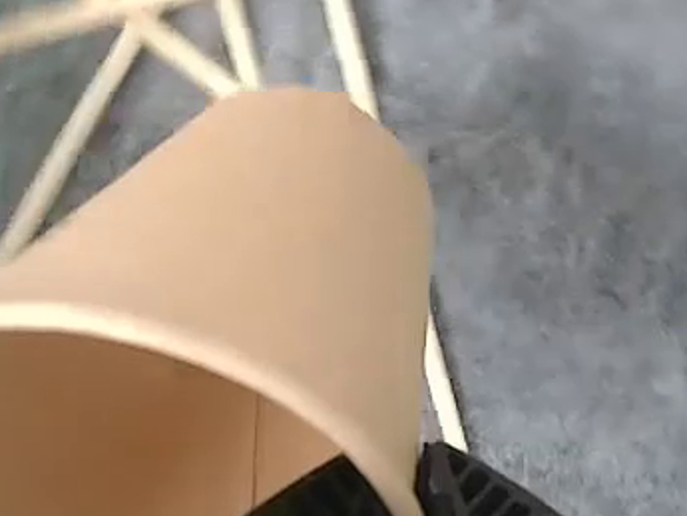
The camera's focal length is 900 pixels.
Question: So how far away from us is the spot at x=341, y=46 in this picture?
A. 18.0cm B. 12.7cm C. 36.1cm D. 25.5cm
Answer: D

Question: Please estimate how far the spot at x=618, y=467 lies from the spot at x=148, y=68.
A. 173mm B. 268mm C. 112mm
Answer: A

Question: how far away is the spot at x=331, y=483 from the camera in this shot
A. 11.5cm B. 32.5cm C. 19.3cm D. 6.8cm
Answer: A

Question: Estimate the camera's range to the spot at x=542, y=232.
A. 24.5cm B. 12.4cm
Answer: A

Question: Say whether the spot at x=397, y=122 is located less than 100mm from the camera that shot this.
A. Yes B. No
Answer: B

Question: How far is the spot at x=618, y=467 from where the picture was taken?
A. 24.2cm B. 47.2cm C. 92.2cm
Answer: A

